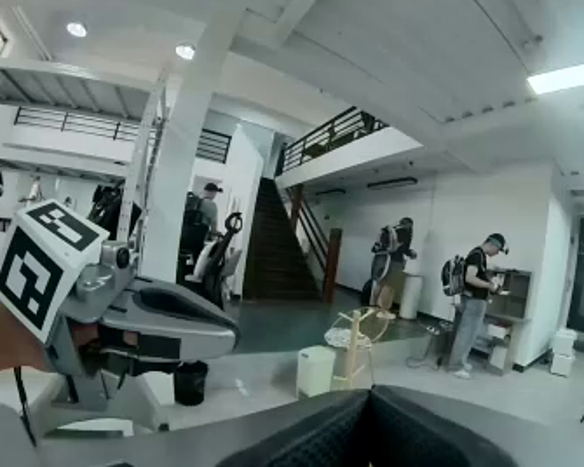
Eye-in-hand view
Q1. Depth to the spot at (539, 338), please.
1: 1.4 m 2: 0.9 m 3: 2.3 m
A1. 3: 2.3 m

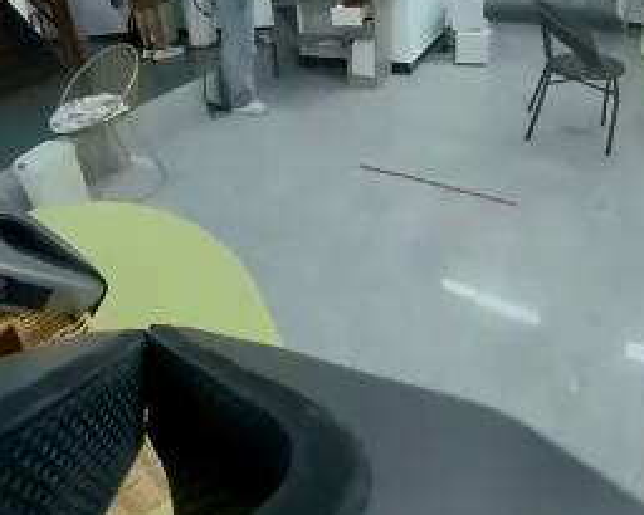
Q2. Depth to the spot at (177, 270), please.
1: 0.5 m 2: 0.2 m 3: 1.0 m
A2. 1: 0.5 m

